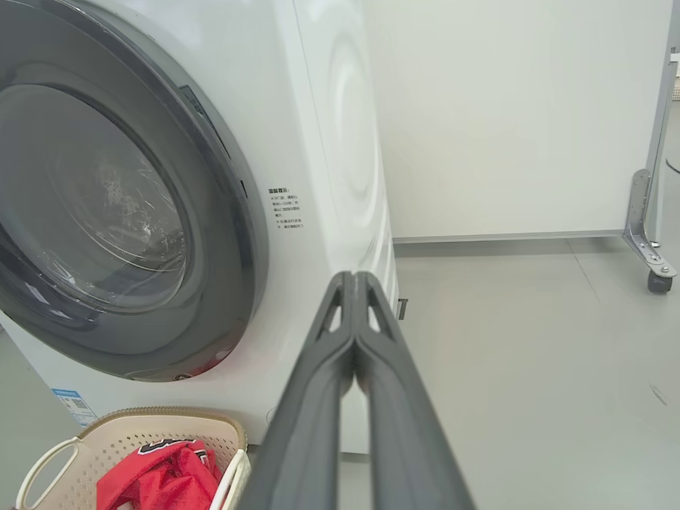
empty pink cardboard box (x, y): not in the image
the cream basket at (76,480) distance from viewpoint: 52.5 centimetres
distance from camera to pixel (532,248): 104.8 centimetres
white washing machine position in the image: (324,126)
